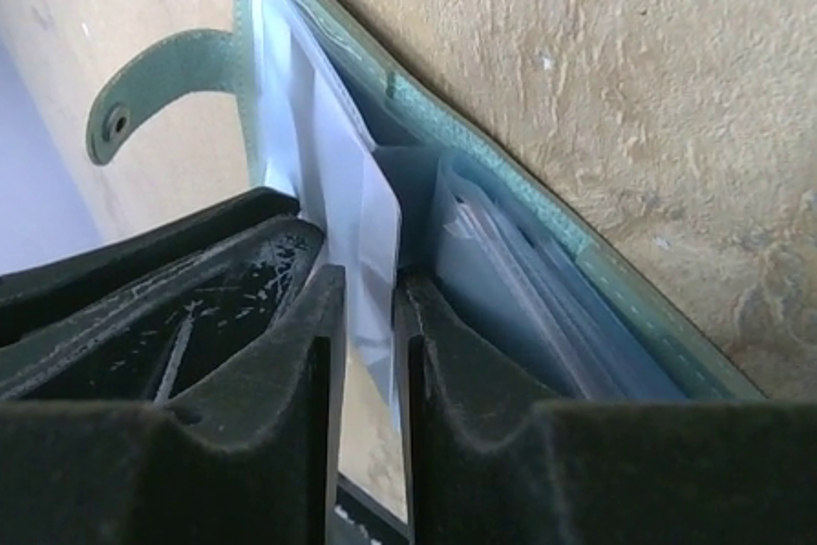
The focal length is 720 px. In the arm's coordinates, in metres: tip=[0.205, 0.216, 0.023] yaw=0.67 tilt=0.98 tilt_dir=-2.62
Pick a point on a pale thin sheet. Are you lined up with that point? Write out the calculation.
Pale thin sheet: pixel (350, 185)
Going straight down, the gripper lands at: (378, 275)
Error right in the picture ≈ -0.013 m
Error up in the picture ≈ 0.016 m
Picture right, in the arm's axes = (cos(yaw), sin(yaw)) = (cos(0.67), sin(0.67)) = (0.784, 0.621)
Picture up, in the arm's axes = (-sin(yaw), cos(yaw)) = (-0.621, 0.784)
Move = error right × picture right + error up × picture up = -0.013 × (0.784, 0.621) + 0.016 × (-0.621, 0.784) = (-0.020, 0.004) m
Goal = tip + move = (0.205, 0.216) + (-0.020, 0.004) = (0.185, 0.220) m
Distance to move = √((-0.020)² + 0.004²) = 0.02040 m
Lined up (within 0.02 m)? 0.02040 ≥ 0.02, so no
